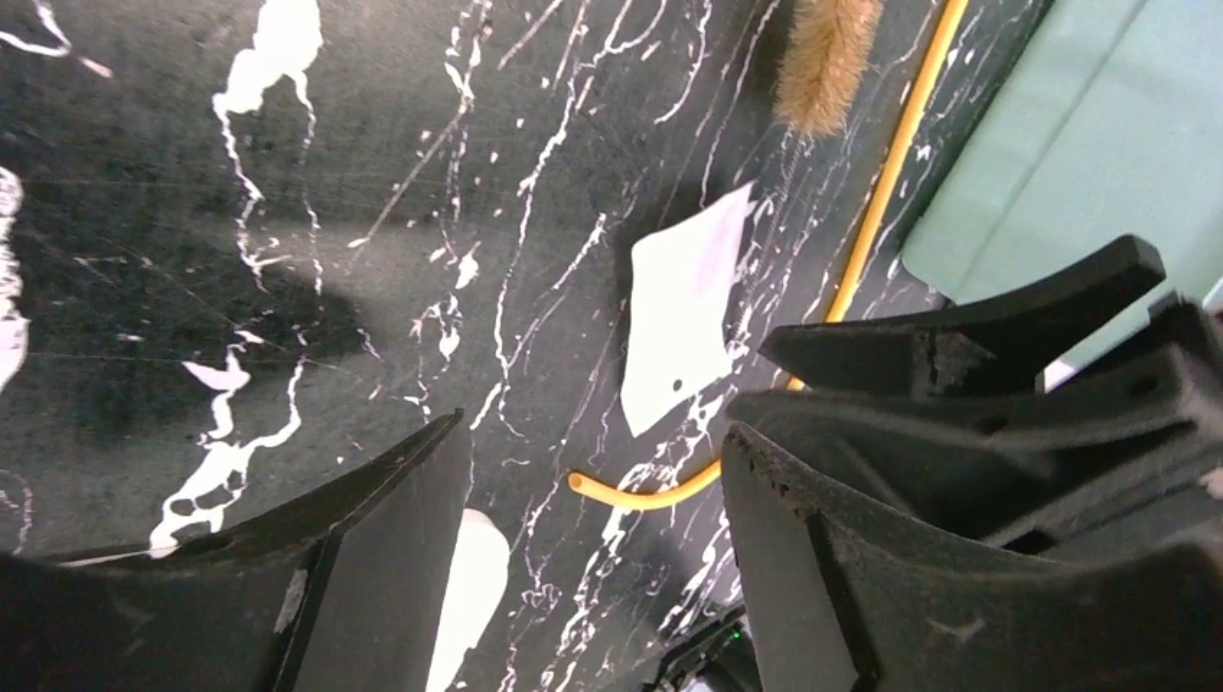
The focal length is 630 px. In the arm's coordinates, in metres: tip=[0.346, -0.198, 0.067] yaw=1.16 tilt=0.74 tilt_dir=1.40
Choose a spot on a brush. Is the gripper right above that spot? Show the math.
Brush: pixel (821, 68)
Spot straight below the gripper: (474, 327)
Offset right in the image: about 0.131 m
Offset up in the image: about 0.047 m
Image right, in the arm's axes = (cos(yaw), sin(yaw)) = (cos(1.16), sin(1.16)) = (0.399, 0.917)
Image up, in the arm's axes = (-sin(yaw), cos(yaw)) = (-0.917, 0.399)
Move = offset right * image right + offset up * image up = 0.131 * (0.399, 0.917) + 0.047 * (-0.917, 0.399) = (0.009, 0.139) m
Target = tip + move = (0.346, -0.198) + (0.009, 0.139) = (0.355, -0.059) m
Distance to move = sqrt(0.009^2 + 0.139^2) = 0.139 m
Lined up (within 0.02 m)? 0.139 >= 0.02, so no
